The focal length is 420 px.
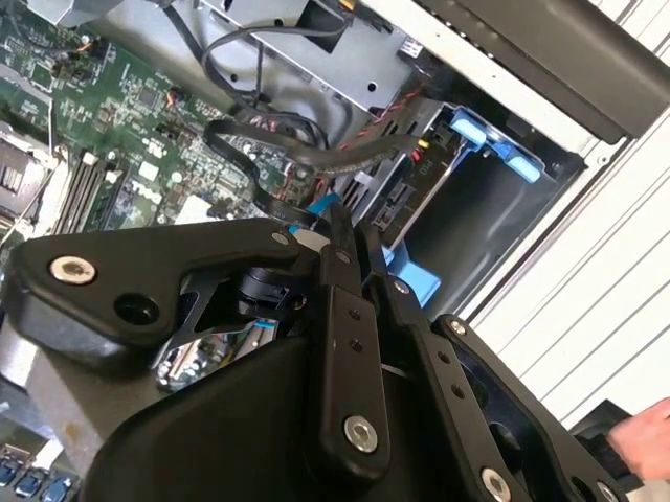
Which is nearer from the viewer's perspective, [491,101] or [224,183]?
[491,101]

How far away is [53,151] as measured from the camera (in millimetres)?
335

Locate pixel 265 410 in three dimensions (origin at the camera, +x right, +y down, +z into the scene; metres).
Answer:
(-0.012, 0.028, 0.070)

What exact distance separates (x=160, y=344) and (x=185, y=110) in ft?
0.97

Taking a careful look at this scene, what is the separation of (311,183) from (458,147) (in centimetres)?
16.3

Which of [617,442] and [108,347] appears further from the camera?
[617,442]

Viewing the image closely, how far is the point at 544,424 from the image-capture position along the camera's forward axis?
0.09 meters

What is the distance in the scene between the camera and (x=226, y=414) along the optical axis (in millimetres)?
66

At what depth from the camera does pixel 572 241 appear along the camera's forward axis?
363 millimetres

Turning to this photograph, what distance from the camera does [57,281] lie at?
0.07 metres

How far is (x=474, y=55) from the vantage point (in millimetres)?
164

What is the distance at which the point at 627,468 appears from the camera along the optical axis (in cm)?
56.3

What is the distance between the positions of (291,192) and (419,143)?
0.17 metres

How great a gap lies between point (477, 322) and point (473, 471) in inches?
13.96

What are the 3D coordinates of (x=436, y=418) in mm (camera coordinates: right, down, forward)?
(20, 33, 79)

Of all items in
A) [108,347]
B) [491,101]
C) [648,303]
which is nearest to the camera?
[108,347]

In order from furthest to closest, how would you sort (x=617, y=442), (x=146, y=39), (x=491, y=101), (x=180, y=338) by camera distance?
(x=617, y=442)
(x=146, y=39)
(x=491, y=101)
(x=180, y=338)

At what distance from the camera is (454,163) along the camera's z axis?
0.655 feet

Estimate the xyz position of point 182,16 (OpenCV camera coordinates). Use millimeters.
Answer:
(-112, -172, 304)

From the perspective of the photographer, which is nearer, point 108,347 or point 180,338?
point 108,347

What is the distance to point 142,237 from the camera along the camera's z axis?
85 mm

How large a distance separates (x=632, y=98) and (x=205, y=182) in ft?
0.94

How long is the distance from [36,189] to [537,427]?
405 millimetres
